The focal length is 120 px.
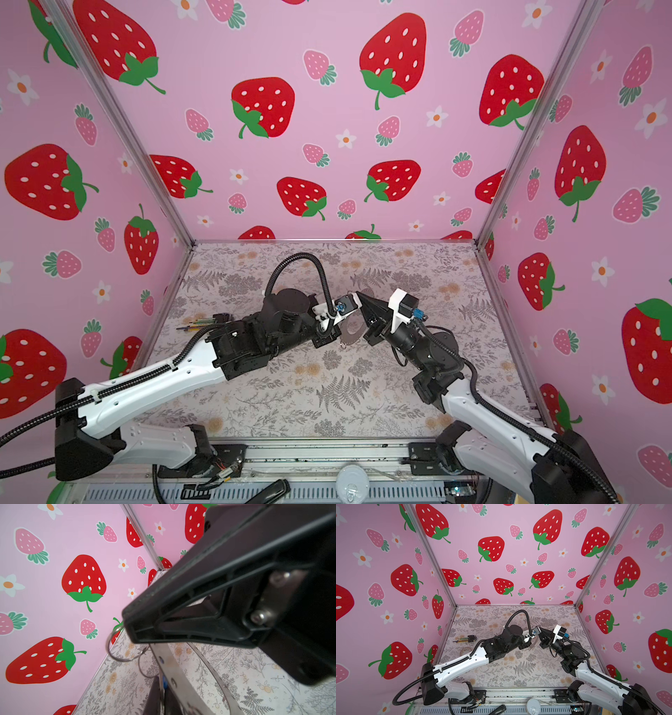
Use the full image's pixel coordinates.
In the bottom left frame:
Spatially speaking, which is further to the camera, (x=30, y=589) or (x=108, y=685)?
(x=108, y=685)

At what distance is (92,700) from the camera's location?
1.621 ft

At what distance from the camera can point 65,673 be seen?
0.499 meters

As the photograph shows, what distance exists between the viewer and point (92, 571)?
528mm

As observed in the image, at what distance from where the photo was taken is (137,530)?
0.657 meters

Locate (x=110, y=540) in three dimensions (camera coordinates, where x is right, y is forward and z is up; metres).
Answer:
(-0.255, 0.564, 0.334)

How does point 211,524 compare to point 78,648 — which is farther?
point 78,648

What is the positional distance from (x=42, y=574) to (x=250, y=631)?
1.973 ft

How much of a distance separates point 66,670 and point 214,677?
1.928 feet

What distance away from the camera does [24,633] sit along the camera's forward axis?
0.397m

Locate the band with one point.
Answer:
(172, 668)

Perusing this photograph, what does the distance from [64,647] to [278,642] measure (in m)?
0.643

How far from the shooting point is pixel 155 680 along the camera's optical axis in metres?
0.088

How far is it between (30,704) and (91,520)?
70.3 centimetres

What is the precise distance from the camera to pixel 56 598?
1.466ft

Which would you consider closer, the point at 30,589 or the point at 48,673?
the point at 30,589

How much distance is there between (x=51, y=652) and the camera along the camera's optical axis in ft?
1.497

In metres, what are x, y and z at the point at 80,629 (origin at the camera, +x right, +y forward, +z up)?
(-0.367, 0.523, -0.062)
